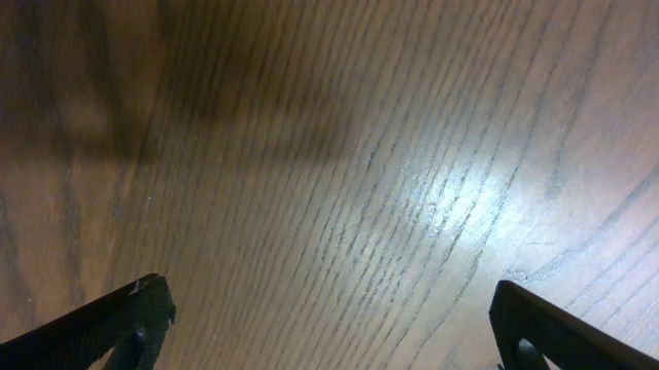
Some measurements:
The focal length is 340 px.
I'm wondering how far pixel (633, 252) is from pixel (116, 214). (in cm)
Close to 25.3 centimetres.
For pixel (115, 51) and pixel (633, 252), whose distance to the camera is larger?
Pixel (633, 252) is further away.
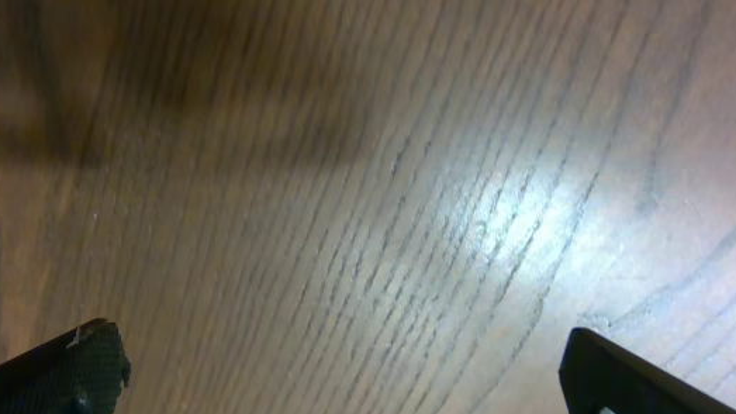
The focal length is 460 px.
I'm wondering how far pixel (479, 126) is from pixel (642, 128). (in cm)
Close to 5.5 centimetres.
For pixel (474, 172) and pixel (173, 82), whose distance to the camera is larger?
Pixel (474, 172) is further away.
